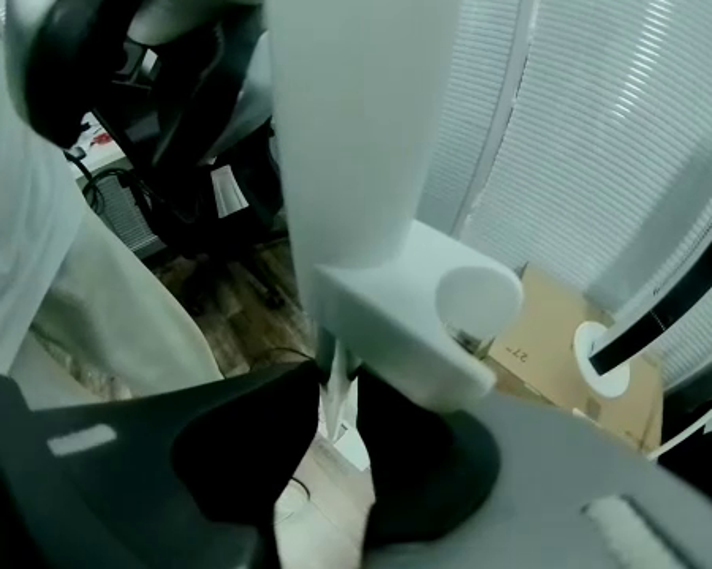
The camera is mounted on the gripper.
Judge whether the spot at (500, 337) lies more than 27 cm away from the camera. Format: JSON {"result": true}
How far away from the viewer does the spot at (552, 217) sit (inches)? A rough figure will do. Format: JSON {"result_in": 26}
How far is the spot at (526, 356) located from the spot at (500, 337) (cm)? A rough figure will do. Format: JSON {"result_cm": 9}
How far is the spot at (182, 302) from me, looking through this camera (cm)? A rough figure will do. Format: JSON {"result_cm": 100}
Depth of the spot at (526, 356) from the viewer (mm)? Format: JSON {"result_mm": 565}
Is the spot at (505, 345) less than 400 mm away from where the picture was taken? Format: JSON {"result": false}
